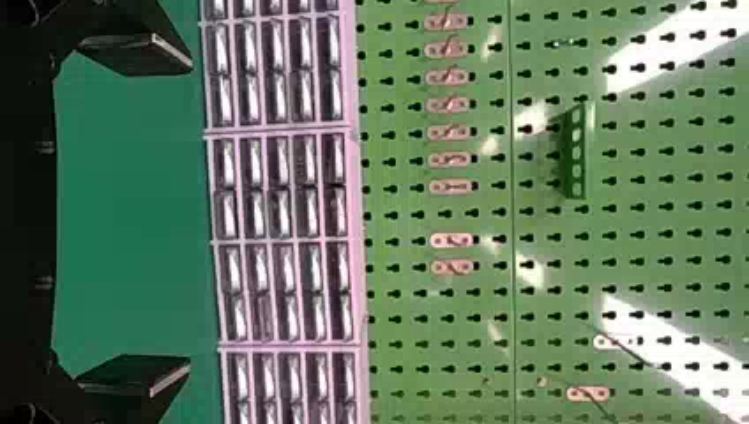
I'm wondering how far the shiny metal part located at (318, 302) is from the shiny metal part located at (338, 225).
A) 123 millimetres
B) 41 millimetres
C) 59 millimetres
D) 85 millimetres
A) 123 millimetres
